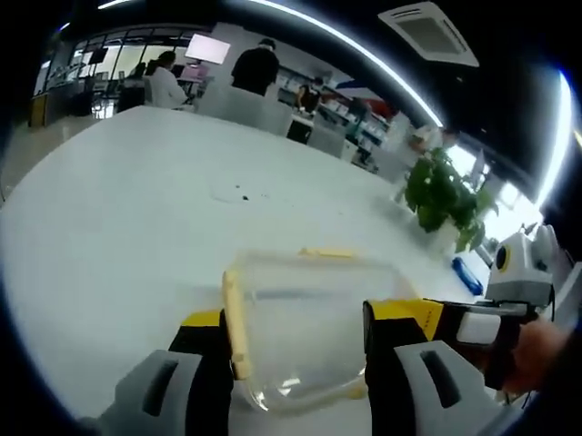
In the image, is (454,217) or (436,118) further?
(436,118)

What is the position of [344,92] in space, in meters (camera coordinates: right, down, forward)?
(1.246, -3.330, 4.214)

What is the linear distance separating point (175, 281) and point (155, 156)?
275 mm

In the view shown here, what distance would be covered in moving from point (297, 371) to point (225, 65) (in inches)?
175.38

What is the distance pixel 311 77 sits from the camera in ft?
12.37

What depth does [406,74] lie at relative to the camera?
2.63 meters

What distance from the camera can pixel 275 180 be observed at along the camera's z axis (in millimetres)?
406

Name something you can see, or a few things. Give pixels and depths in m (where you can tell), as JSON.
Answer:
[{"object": "clear plastic container", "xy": [305, 331]}, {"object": "potted plant", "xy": [441, 196], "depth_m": 0.435}, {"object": "wide white table", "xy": [118, 227]}]

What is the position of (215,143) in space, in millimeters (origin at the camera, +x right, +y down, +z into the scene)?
(-217, -198, 450)

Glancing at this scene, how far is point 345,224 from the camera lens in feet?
1.23

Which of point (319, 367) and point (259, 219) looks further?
point (259, 219)

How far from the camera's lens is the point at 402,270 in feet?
1.08

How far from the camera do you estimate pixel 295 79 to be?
12.121ft

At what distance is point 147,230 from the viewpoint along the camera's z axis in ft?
0.55

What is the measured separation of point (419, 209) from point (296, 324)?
55.1 cm

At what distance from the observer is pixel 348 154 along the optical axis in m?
2.79

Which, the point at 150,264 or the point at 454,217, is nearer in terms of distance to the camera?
the point at 150,264

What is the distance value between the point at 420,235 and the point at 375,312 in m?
0.61
